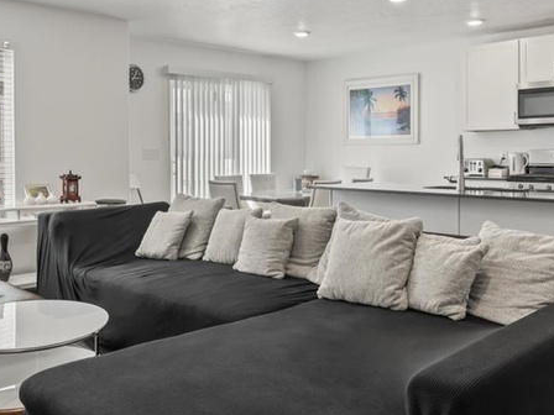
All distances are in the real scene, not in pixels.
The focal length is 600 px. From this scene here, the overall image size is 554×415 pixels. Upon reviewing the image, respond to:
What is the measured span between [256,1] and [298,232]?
228 cm

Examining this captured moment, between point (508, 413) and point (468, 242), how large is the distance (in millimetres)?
1194

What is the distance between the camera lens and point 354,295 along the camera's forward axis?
284 centimetres

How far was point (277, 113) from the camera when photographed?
7835mm

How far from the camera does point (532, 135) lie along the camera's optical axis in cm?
625

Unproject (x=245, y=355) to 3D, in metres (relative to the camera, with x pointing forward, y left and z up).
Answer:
(2.16, 0.12, -0.51)

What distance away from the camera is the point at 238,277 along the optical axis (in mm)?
3359

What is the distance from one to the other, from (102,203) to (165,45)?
2216 mm

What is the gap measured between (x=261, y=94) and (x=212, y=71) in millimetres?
861

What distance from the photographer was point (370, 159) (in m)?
7.63

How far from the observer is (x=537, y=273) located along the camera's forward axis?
2.54 metres

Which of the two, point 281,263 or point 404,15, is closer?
point 281,263

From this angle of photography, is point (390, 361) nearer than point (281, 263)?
Yes

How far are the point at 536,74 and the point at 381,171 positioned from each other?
2.23 metres

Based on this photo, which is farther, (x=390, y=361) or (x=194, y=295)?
(x=194, y=295)

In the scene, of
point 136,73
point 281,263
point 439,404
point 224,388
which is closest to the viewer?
point 439,404

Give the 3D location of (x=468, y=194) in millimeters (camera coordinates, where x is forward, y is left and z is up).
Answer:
(3919, -1211, 100)

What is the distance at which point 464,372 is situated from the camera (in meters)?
1.56

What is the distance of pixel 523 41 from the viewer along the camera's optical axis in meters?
5.90

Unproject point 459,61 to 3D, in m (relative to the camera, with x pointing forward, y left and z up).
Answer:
(6.70, -2.03, 1.66)

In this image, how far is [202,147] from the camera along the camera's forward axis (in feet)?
22.8

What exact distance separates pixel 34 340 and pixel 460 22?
4937mm

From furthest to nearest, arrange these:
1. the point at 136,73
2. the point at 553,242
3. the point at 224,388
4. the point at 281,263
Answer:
the point at 136,73
the point at 281,263
the point at 553,242
the point at 224,388
